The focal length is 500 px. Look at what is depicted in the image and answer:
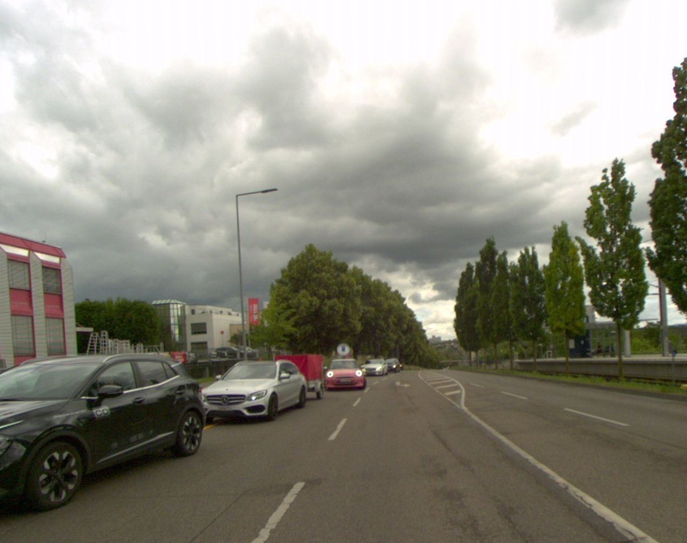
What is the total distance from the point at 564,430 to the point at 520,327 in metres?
21.8

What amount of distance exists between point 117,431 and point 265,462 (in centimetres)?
228

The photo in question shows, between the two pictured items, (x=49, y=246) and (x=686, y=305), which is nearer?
(x=686, y=305)

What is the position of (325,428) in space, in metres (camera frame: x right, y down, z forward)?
(-0.39, 3.54, 10.85)

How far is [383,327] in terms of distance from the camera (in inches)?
2194

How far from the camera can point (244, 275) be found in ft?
99.7

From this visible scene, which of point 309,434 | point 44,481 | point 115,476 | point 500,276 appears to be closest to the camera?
point 44,481

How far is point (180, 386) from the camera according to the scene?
806 cm

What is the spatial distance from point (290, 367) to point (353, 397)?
4.96m

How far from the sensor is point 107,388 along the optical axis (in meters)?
6.65

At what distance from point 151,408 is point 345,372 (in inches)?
596

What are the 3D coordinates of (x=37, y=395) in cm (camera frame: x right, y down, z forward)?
(-418, 176, 711)

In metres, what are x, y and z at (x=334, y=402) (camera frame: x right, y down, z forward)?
(-0.28, 4.62, 17.10)

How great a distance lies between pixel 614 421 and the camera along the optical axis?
957 centimetres

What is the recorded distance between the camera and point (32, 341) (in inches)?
1079

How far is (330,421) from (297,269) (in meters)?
31.9

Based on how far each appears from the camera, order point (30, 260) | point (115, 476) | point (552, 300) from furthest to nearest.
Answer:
point (30, 260)
point (552, 300)
point (115, 476)

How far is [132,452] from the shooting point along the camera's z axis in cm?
641

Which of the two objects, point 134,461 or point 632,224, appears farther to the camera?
point 632,224

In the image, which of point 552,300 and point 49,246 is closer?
point 552,300

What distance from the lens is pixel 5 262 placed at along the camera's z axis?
26.6 m

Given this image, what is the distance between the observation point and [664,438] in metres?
7.70

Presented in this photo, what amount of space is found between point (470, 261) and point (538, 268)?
27894 millimetres
